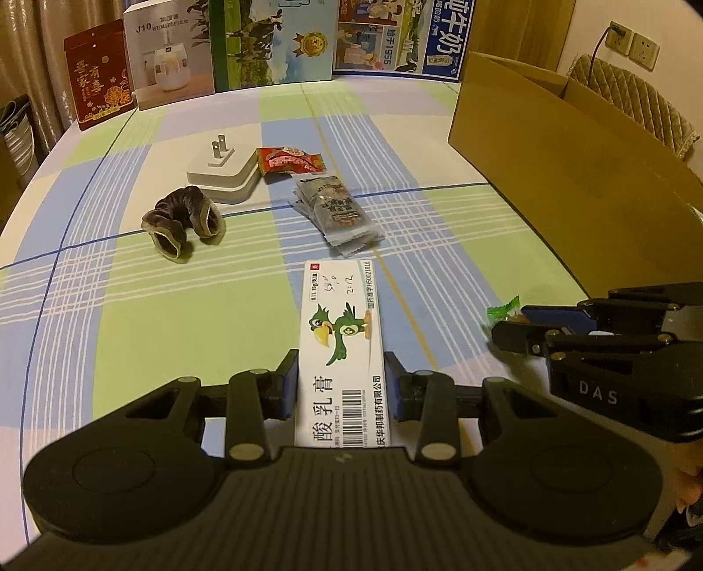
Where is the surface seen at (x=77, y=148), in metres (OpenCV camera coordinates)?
(-0.400, -0.195, 0.341)

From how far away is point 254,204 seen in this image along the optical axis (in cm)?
27.7

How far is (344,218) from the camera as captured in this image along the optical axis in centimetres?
24.5

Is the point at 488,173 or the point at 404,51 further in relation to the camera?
the point at 404,51

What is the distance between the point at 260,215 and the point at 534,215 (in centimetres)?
25.9

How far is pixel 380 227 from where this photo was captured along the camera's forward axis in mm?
271

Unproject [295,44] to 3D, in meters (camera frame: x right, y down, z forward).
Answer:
(-0.077, -0.377, 0.429)

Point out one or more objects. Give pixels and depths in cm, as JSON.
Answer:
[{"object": "white plug adapter", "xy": [221, 174], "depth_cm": 25.8}, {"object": "dark scrunchie", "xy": [182, 222], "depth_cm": 24.1}, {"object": "red snack packet", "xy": [290, 162], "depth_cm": 29.1}, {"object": "white ointment box", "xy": [339, 346], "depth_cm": 14.4}, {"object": "checked desk", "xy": [131, 333], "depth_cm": 18.8}]

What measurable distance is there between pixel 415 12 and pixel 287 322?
0.594 metres

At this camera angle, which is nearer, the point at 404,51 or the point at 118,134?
the point at 118,134

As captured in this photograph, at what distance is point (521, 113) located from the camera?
25.3 cm

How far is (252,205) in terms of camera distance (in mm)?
277

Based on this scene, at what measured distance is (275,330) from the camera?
202 mm

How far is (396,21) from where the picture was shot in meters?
0.458

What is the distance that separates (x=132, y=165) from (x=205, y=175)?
14.6cm

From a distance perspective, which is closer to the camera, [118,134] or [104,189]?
[104,189]

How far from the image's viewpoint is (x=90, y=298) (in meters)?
0.201

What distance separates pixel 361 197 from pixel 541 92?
0.654ft
